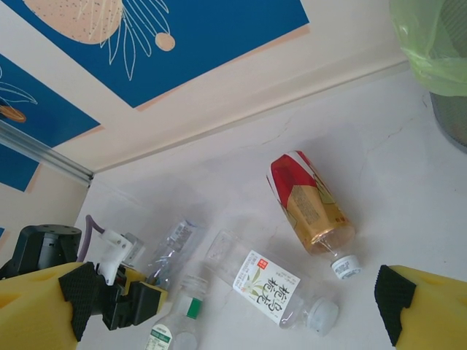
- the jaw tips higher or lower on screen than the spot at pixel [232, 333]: higher
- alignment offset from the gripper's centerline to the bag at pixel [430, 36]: right: 0.15 meters, then up: 0.07 meters
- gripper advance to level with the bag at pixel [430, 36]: 0.18 meters
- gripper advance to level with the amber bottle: 0.23 meters
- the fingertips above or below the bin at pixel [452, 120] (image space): below
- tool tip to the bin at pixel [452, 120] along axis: 0.25 meters
